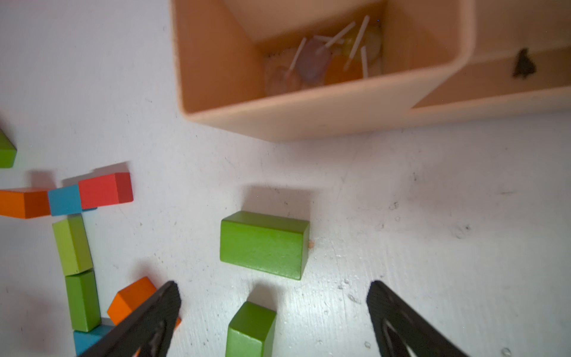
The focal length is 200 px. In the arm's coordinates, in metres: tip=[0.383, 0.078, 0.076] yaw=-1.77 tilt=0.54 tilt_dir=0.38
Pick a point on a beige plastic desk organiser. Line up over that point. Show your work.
Beige plastic desk organiser: at (250, 30)
Where the gripper would land: (295, 259)
Error right in the image ≈ -0.025 m
Error up in the image ≈ 0.133 m
Image right, in the arm's axes = (cos(yaw), sin(yaw)) = (cos(-1.77), sin(-1.77)) = (-0.198, -0.980)
Image up, in the arm's axes = (-sin(yaw), cos(yaw)) = (0.980, -0.198)
Move = error right * image right + error up * image up = -0.025 * (-0.198, -0.980) + 0.133 * (0.980, -0.198) = (0.135, -0.002) m
Goal = tip + move = (0.383, 0.078) + (0.135, -0.002) = (0.518, 0.076) m
Length of the move = sqrt(0.135^2 + (-0.002)^2) = 0.135 m
Lined up already (within 0.02 m)? 0.135 >= 0.02, so no
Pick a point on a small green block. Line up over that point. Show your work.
Small green block: at (82, 299)
Where the gripper would land: (295, 259)
Error right in the image ≈ -0.253 m
Error up in the image ≈ -0.083 m
Image right, in the arm's axes = (cos(yaw), sin(yaw)) = (cos(-1.77), sin(-1.77)) = (-0.198, -0.980)
Image up, in the arm's axes = (-sin(yaw), cos(yaw)) = (0.980, -0.198)
Move = error right * image right + error up * image up = -0.253 * (-0.198, -0.980) + (-0.083) * (0.980, -0.198) = (-0.031, 0.264) m
Goal = tip + move = (0.383, 0.078) + (-0.031, 0.264) = (0.352, 0.342) m
Length of the move = sqrt((-0.031)^2 + 0.264^2) = 0.266 m
Lined up already (within 0.02 m)? 0.266 >= 0.02, so no
